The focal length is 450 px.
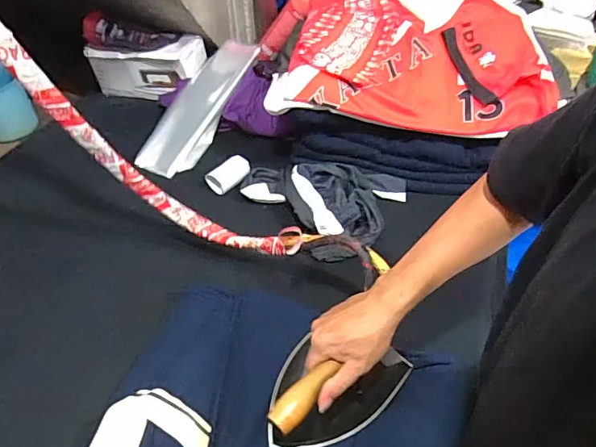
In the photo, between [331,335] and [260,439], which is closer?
[331,335]

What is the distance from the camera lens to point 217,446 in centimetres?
56.2

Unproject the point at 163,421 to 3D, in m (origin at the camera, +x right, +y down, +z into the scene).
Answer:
(-0.163, 0.242, 0.564)

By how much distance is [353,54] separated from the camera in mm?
834

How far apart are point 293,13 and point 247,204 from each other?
19.10 inches

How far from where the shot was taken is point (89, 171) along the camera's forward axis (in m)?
0.928

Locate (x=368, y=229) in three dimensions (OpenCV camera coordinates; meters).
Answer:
(0.132, 0.011, 0.832)

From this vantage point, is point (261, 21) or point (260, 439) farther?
point (261, 21)

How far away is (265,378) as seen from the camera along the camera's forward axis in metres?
0.636

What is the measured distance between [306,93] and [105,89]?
0.574 m

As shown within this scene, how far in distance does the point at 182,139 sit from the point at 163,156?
0.058m

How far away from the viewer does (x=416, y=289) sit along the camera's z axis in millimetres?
485

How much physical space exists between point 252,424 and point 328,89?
0.546 m

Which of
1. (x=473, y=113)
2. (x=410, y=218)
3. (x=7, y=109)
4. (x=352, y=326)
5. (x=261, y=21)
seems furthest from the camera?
(x=261, y=21)

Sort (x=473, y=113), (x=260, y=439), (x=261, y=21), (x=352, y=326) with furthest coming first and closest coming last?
(x=261, y=21), (x=473, y=113), (x=260, y=439), (x=352, y=326)

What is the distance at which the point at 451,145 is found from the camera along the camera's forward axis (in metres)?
0.857

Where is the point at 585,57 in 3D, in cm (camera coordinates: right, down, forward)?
(85.3, -49.3, 127.3)

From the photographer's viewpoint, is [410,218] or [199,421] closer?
[199,421]

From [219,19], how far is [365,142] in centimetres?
55.2

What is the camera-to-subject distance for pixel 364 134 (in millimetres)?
843

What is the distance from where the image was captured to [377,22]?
84.8 cm

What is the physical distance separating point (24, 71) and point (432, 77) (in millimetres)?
628

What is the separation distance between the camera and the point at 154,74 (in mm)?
1076
